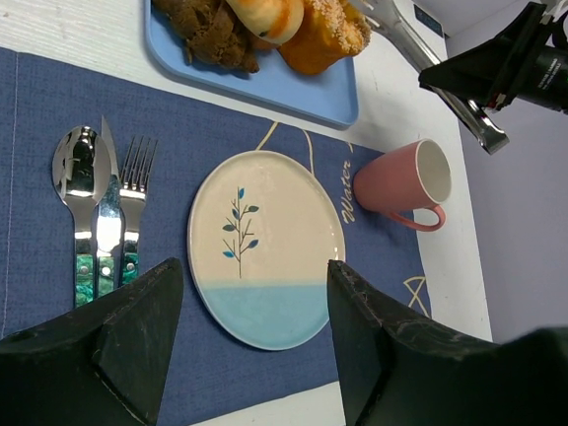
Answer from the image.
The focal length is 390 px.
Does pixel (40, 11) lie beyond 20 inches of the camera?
no
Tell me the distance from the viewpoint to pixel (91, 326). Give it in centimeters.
7.8 centimeters
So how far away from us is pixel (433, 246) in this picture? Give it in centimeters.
64.0 centimeters
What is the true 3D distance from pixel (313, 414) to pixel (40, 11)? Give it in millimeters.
459 millimeters
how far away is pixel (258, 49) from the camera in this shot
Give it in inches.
18.2 inches
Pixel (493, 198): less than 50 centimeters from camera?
no
